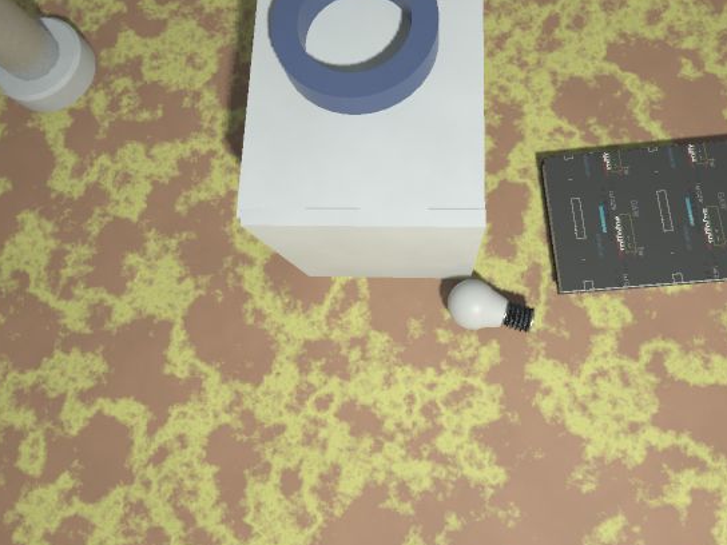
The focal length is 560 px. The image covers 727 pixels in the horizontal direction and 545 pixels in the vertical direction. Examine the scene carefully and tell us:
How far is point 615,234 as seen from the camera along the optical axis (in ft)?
1.667

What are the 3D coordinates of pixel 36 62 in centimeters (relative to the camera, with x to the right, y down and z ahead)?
(-33.5, -21.8, 58.7)

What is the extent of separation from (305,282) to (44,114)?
35.9cm

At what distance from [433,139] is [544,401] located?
280 millimetres

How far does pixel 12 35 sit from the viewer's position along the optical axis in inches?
21.60

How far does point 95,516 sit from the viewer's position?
1.810 ft

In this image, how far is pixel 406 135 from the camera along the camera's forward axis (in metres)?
0.367

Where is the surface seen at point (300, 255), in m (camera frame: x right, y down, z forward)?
(-0.050, -0.014, 0.464)

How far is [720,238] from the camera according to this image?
49.5cm

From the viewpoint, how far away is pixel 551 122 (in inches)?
21.95

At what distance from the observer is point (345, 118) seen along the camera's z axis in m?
0.375

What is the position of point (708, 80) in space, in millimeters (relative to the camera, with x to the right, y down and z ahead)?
(352, -195, 542)

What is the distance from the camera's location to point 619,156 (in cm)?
52.0

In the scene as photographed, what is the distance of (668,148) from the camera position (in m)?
0.515
